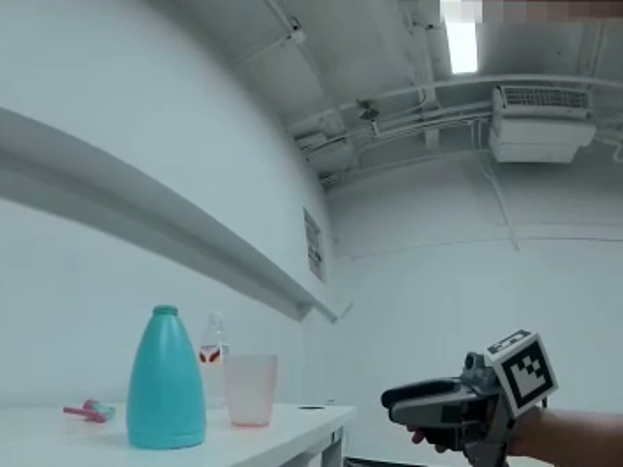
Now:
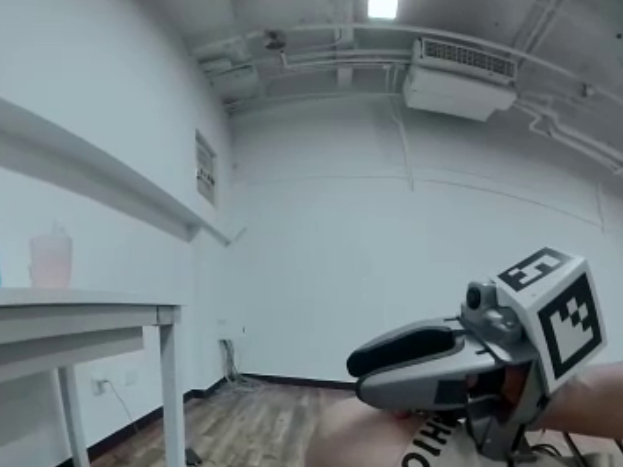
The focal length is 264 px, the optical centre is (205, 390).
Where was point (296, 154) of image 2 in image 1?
[396, 223]
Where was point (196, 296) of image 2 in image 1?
[308, 376]
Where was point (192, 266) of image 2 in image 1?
[303, 346]
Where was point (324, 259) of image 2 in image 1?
[437, 333]
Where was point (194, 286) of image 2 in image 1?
[307, 365]
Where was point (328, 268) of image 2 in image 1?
[442, 343]
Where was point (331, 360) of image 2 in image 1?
hidden
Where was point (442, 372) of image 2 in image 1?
moved
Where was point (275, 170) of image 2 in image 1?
[377, 241]
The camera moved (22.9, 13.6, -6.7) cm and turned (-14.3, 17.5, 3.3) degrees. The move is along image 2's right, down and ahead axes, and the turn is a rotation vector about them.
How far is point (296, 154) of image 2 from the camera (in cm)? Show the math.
Same point in image 1: (396, 223)
Lens distortion: too large to triangulate
Depth by eye ≈ 202.7 cm
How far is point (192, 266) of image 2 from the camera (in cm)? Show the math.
Same point in image 1: (303, 346)
Lens distortion: too large to triangulate
Depth by eye ≈ 211.1 cm
